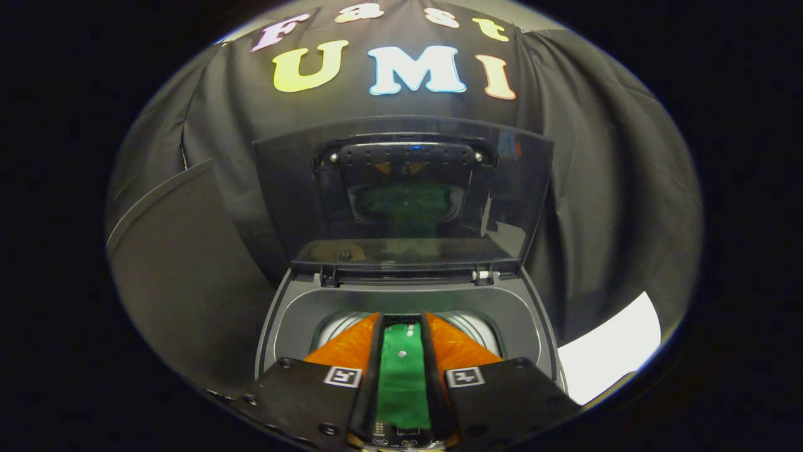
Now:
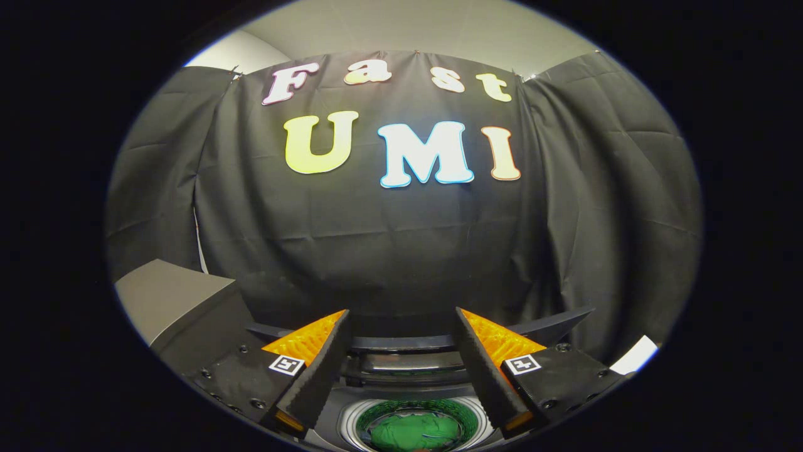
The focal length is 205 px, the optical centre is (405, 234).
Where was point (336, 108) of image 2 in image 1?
[326, 40]
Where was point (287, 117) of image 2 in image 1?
[275, 54]
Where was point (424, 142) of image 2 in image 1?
[415, 59]
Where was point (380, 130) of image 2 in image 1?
[370, 52]
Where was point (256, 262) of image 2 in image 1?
[245, 184]
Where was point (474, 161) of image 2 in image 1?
[467, 77]
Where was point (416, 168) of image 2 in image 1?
[407, 79]
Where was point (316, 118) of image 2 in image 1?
[305, 49]
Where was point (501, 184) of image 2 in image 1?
[495, 100]
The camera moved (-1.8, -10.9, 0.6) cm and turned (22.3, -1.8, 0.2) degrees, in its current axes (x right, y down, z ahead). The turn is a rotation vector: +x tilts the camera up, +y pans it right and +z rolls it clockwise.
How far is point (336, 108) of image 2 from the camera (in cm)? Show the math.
In image 1: (326, 40)
Lens distortion: too large to triangulate
Estimated depth ≈ 70.7 cm
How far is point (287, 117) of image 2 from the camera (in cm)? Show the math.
In image 1: (275, 54)
Lens distortion: too large to triangulate
Estimated depth ≈ 65.8 cm
